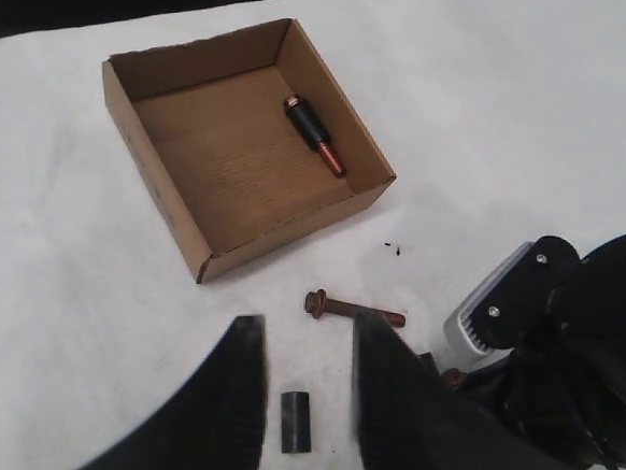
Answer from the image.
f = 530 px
Range to pixel (173, 228) in m? Roughly is fine. Format: JSON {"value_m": 0.33}
Tell me the distance from the camera to the sleeve at pixel (297, 421). Report lengths in m. Roughly is fine. Format: JSON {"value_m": 0.32}
Estimate the camera's range to the copper bolt at pixel (352, 308). Report lengths in m. Roughly is fine. Format: JSON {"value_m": 0.37}
Are the camera and pixel (204, 59) less than 0.6m apart? Format: JSON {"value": true}
Need depth of pixel (339, 416) from the camera. Report lengths in m. Roughly is fine. Format: JSON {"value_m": 0.35}
does the camera sit more than 0.06m from pixel (225, 445)
Format: JSON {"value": true}
